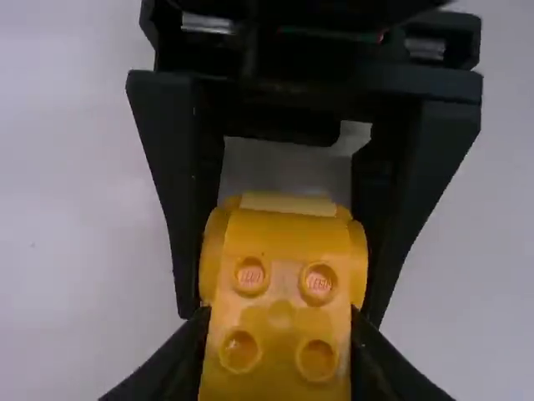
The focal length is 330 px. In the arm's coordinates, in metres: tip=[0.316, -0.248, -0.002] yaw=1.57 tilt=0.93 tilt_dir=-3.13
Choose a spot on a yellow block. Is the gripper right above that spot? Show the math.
Yellow block: at (284, 266)
Spot straight below the gripper: (275, 322)
Gap right in the image ~ 0.003 m
Gap up in the image ~ 0.010 m
Image right, in the arm's axes = (cos(yaw), sin(yaw)) = (cos(1.57), sin(1.57)) = (0.001, 1.000)
Image up, in the arm's axes = (-sin(yaw), cos(yaw)) = (-1.000, 0.001)
Move = gap right * image right + gap up * image up = 0.003 * (0.001, 1.000) + 0.010 * (-1.000, 0.001) = (-0.010, 0.003) m
Goal = tip + move = (0.316, -0.248) + (-0.010, 0.003) = (0.306, -0.245) m
Distance to move = sqrt((-0.010)**2 + 0.003**2) = 0.010 m
Lined up (within 0.02 m)? 0.010 < 0.02, so yes
